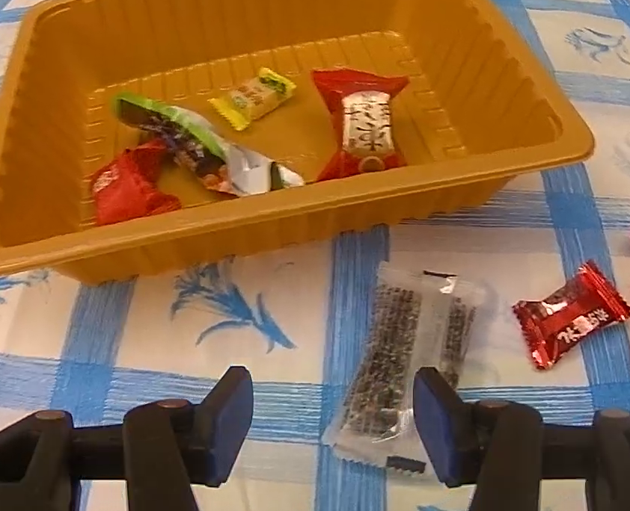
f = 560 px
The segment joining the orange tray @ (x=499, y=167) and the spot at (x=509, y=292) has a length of 66 mm.
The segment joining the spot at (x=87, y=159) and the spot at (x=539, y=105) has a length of 249 mm.
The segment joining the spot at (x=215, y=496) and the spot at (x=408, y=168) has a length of 149 mm.
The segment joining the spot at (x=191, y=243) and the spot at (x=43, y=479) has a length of 169 mm.
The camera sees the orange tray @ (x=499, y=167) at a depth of 213 mm.
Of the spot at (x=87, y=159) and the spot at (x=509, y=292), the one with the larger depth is the spot at (x=87, y=159).
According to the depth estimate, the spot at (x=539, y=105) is 238 mm from the camera.
